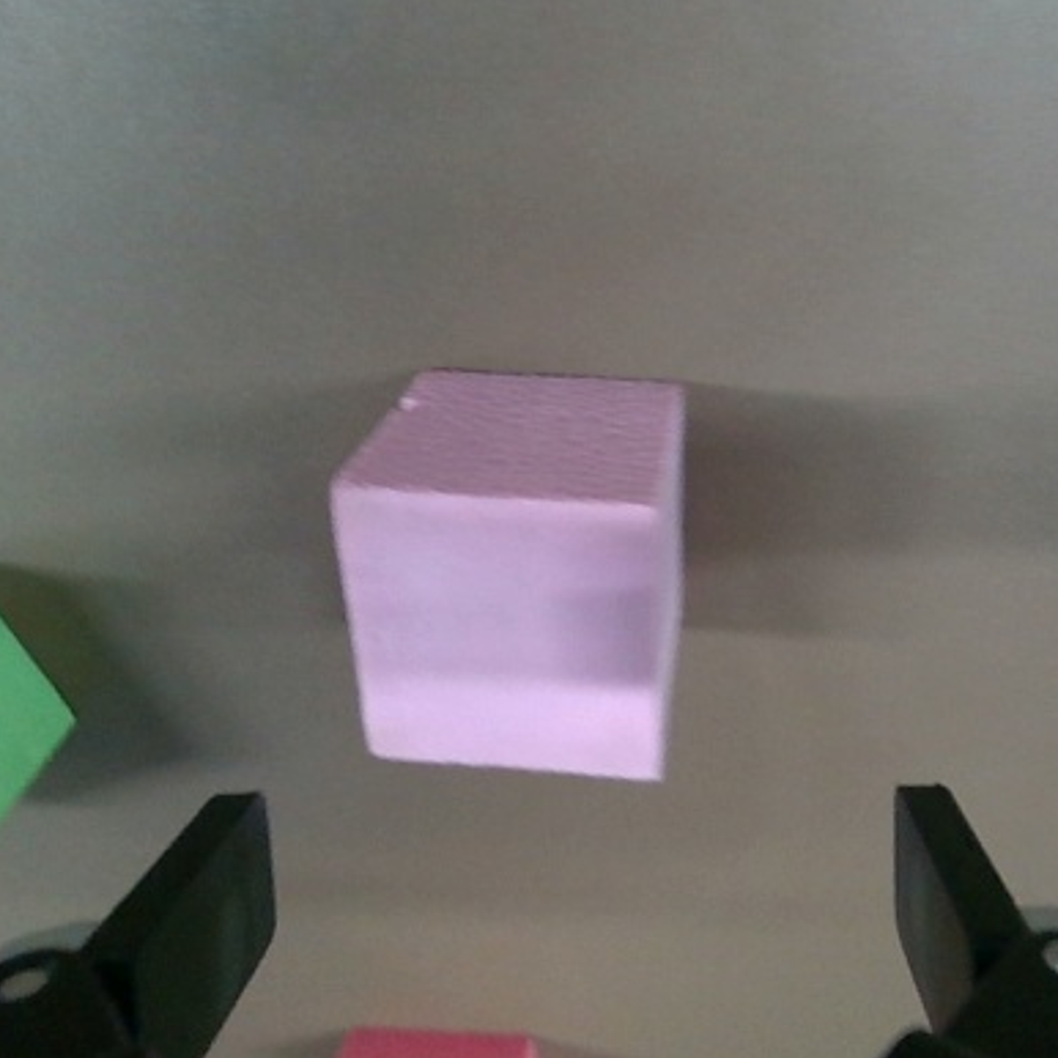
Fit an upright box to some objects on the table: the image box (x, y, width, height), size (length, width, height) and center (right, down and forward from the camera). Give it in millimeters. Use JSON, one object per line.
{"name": "pink foam cube", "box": [332, 370, 353, 408], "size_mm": [62, 61, 61], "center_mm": [2, 5, 229]}

